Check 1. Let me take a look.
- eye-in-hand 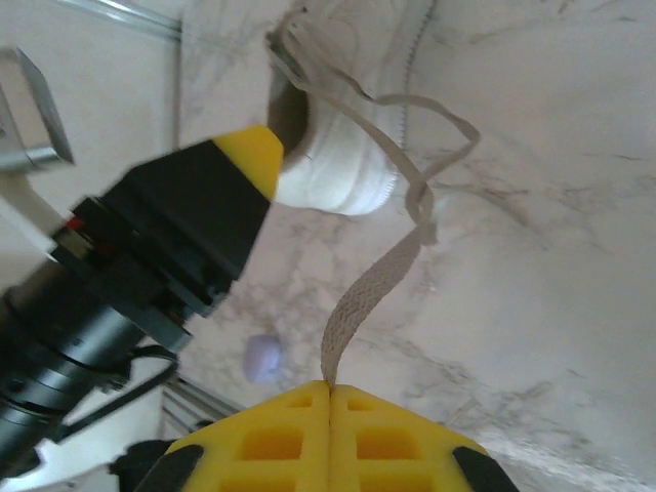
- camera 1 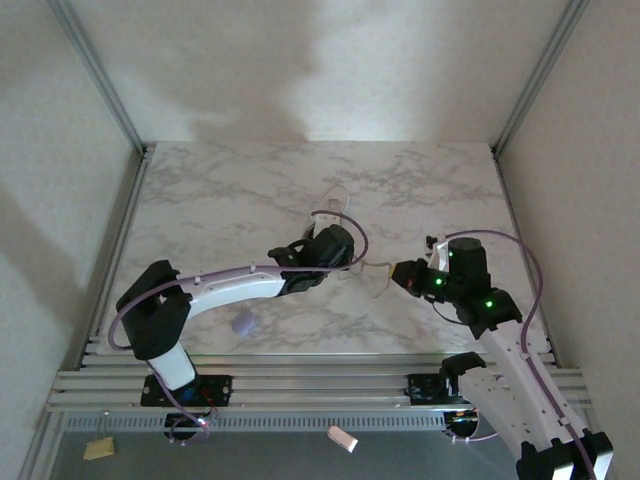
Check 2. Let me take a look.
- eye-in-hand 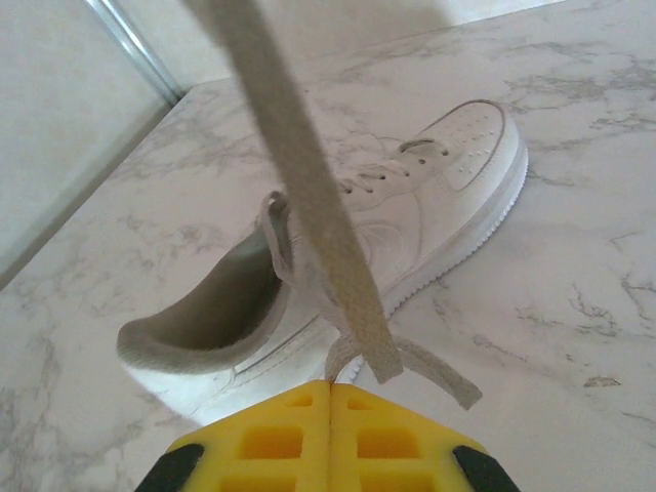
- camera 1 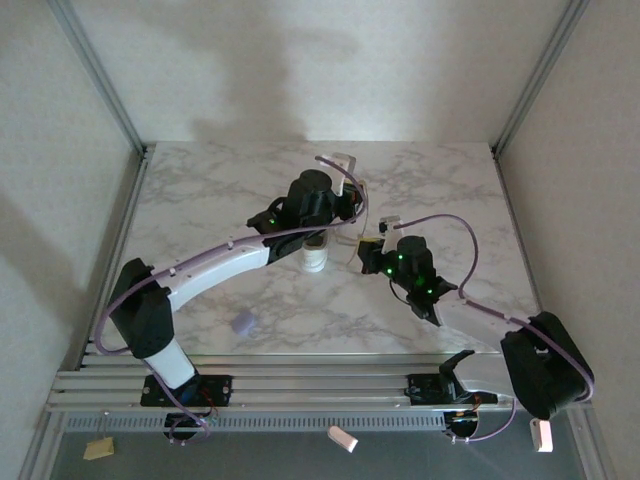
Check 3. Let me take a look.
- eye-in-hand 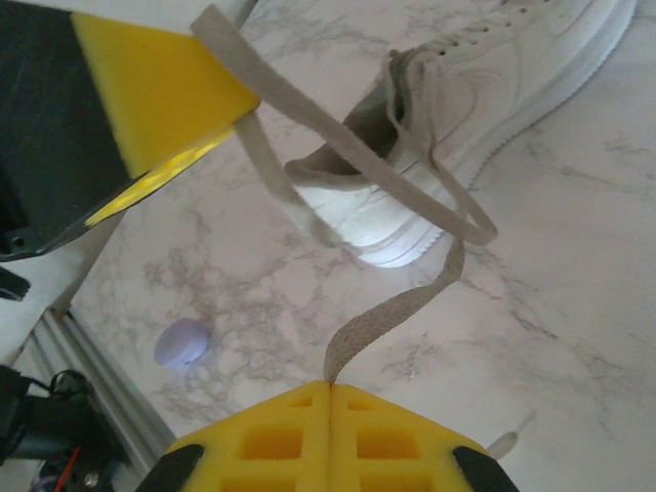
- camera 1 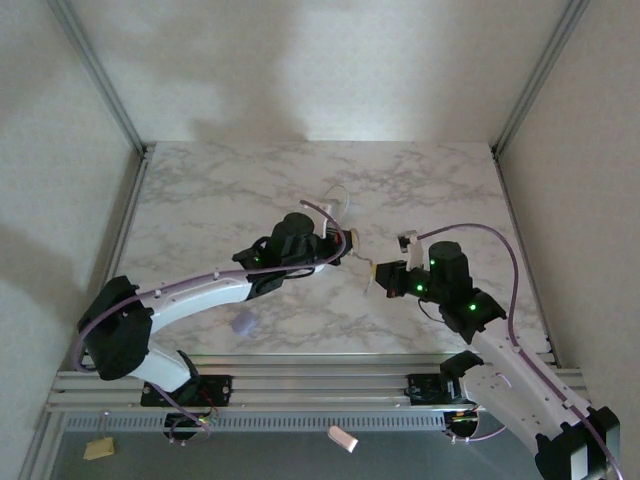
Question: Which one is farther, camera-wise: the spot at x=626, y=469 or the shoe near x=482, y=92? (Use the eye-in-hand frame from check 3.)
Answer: The shoe near x=482, y=92, I'd say.

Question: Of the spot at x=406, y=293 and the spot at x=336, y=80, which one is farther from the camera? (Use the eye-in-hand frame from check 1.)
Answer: The spot at x=406, y=293 is the farther one.

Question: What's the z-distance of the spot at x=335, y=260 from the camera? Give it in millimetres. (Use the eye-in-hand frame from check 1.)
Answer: That's 378 mm.

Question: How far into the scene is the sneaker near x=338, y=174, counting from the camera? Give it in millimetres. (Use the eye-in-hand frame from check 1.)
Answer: Close to 288 mm.

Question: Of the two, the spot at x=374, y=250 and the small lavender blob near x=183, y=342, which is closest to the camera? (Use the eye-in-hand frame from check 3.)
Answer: It looks like the spot at x=374, y=250 is nearer.

